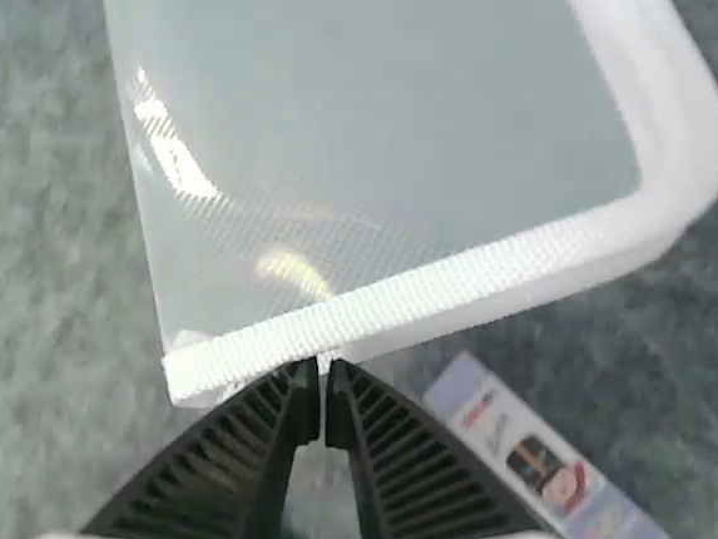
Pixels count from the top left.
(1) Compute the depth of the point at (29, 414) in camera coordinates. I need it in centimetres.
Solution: That's 21 cm.
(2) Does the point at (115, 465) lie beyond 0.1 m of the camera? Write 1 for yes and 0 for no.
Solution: 1
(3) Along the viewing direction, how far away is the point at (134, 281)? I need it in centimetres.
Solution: It's 20 cm away.
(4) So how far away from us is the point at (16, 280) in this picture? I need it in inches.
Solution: Roughly 8 in from the viewpoint.
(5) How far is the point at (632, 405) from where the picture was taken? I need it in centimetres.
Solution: It's about 16 cm away.
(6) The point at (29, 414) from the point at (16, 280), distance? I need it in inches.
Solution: About 2 in.
